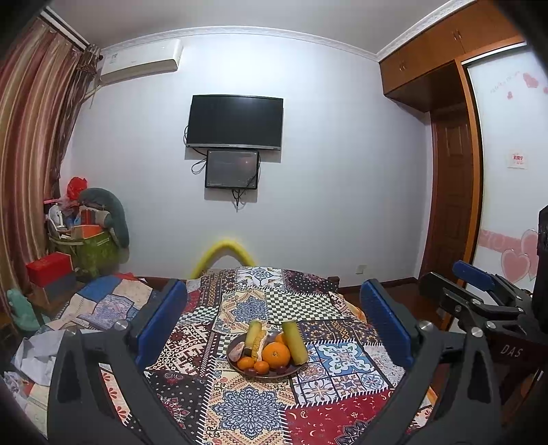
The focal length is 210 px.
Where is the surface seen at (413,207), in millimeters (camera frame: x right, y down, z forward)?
(1498, -143, 1910)

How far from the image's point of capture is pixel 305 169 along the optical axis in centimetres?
166.3

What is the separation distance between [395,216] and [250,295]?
1771 millimetres

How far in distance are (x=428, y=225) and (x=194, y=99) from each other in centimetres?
259.6

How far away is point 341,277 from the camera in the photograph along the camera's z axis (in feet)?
6.192

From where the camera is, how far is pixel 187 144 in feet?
4.676

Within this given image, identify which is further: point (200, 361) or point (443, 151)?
point (443, 151)

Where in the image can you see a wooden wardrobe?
(432,58)

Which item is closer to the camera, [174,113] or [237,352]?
[237,352]

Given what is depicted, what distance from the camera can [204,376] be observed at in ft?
1.100

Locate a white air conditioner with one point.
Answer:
(140, 62)

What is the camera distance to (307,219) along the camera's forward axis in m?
1.733

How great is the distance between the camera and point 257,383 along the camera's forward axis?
341 millimetres

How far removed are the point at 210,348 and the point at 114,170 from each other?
1715 mm

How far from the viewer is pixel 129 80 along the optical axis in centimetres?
127.0

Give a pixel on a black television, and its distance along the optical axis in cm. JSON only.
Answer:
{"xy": [235, 122], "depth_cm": 145.2}

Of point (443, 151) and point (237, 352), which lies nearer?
point (237, 352)

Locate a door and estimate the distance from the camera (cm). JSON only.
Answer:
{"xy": [449, 202], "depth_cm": 158.0}

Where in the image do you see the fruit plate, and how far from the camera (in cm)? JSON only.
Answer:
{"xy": [271, 374], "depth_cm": 36.6}

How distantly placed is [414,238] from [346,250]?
0.923 metres

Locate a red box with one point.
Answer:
(50, 269)

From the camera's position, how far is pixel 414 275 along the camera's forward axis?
2061mm

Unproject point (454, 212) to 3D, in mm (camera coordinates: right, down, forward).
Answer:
(1765, -83, 1503)
